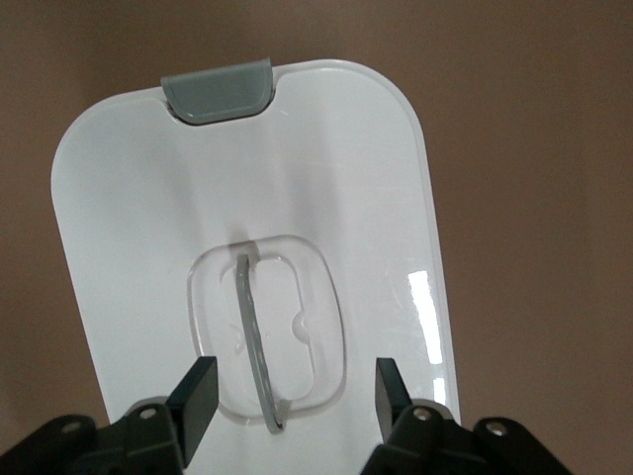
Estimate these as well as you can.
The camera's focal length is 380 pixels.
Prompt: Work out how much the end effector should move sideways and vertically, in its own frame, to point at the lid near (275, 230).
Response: Left by 0.7 inches, up by 2.5 inches

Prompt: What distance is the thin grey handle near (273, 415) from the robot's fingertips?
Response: About 3.0 inches

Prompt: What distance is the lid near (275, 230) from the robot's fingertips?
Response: About 4.0 inches

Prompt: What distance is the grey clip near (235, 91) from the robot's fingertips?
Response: About 6.4 inches

